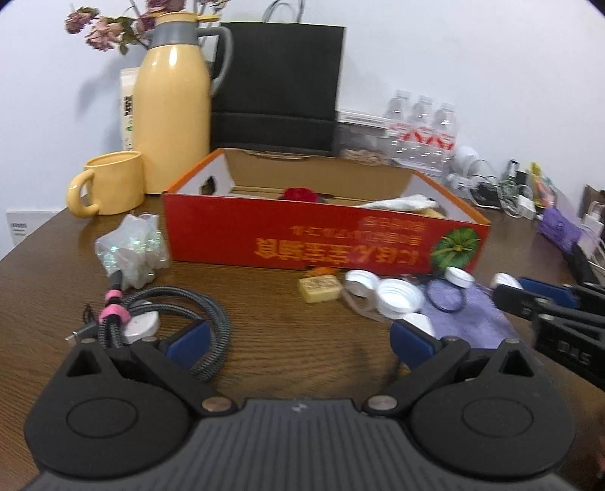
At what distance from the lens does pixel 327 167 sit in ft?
1.441

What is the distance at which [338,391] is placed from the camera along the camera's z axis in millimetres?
158

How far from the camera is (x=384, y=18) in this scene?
1.555ft

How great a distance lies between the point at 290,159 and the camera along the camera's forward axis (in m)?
0.431

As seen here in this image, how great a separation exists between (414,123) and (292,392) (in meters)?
0.637

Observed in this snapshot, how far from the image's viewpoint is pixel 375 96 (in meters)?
0.579

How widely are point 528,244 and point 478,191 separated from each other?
0.268 metres

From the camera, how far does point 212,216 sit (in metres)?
0.234

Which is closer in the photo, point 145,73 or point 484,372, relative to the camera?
point 484,372

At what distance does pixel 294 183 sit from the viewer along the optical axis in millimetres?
452

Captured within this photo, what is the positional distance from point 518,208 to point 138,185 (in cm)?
86.2

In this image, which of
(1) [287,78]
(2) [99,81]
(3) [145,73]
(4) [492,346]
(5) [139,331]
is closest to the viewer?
(5) [139,331]

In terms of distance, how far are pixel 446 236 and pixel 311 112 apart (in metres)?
0.373

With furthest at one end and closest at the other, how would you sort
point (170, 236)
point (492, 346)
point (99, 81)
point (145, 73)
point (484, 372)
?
point (99, 81)
point (145, 73)
point (170, 236)
point (492, 346)
point (484, 372)

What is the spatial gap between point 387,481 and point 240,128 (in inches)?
22.47

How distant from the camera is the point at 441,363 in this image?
0.076 metres

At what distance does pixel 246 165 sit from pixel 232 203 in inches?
8.99

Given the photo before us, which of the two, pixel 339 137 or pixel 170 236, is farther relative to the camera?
pixel 339 137

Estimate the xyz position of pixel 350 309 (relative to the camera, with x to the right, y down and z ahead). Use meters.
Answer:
(0.041, 0.047, 0.226)

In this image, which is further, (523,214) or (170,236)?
(523,214)

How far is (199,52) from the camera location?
1.164 ft

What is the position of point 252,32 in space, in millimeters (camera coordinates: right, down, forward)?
(-93, -429, 422)

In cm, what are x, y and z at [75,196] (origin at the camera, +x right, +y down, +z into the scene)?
(-29.1, -7.2, 27.4)
